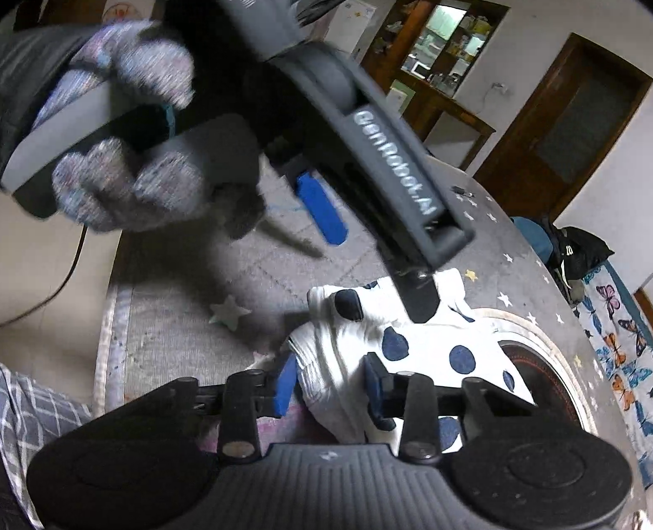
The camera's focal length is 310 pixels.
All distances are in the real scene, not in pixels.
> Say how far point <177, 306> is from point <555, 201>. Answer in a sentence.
I get 2.54 m.
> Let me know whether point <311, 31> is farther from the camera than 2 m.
Yes
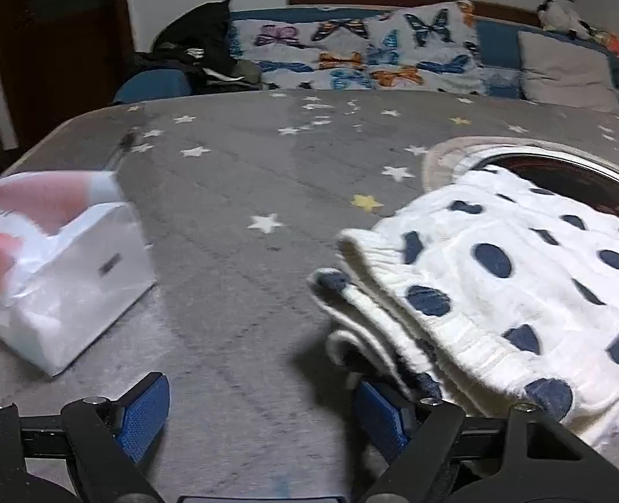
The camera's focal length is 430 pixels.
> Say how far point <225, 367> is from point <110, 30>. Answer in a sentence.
I get 2.35 m.
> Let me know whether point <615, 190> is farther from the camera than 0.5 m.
No
